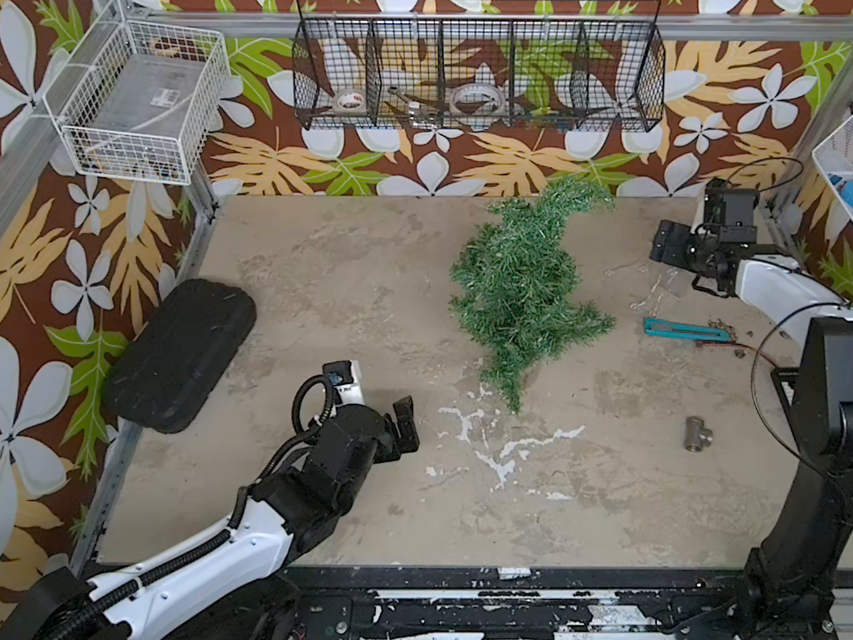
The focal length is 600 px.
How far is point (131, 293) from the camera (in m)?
1.006
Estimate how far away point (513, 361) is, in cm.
77.6
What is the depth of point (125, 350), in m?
0.948
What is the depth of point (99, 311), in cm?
91.2
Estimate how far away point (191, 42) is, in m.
0.942
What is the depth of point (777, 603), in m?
0.647
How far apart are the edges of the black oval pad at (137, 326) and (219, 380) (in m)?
0.165
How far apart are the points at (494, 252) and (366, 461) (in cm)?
27.7
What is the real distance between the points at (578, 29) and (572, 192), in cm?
38.0
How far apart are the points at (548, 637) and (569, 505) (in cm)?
16.8
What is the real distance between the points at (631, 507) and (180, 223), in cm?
97.2
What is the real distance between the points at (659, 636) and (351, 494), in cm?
42.8
